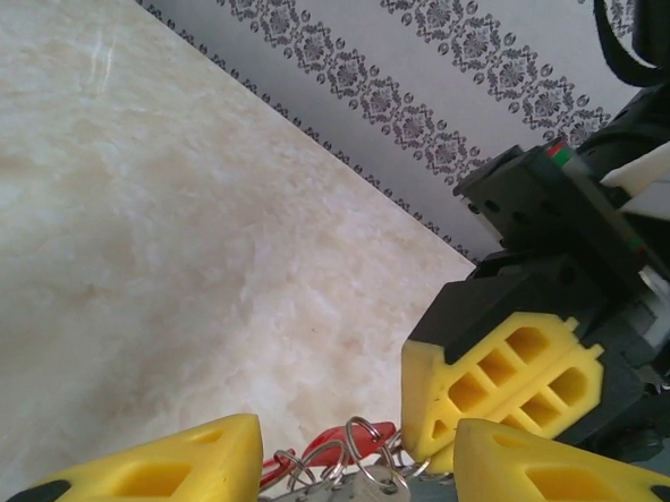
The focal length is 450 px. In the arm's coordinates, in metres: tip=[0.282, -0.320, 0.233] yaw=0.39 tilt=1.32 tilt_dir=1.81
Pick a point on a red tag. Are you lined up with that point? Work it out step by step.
Red tag: at (366, 444)
Where the gripper would land if lowered vertically: below the picture
Offset right in the picture ~ 0.029 m
Offset up in the picture ~ 0.024 m
Picture right, in the arm's axes = (cos(yaw), sin(yaw)) = (cos(0.39), sin(0.39)) = (0.925, 0.380)
Picture up, in the arm's axes = (-sin(yaw), cos(yaw)) = (-0.380, 0.925)
Move = offset right * picture right + offset up * picture up = 0.029 * (0.925, 0.380) + 0.024 * (-0.380, 0.925) = (0.018, 0.033) m
Goal = tip + move = (0.282, -0.320) + (0.018, 0.033) = (0.300, -0.287) m
Distance to move = sqrt(0.018**2 + 0.033**2) = 0.038 m
Lined up (within 0.02 m)? 0.038 >= 0.02, so no
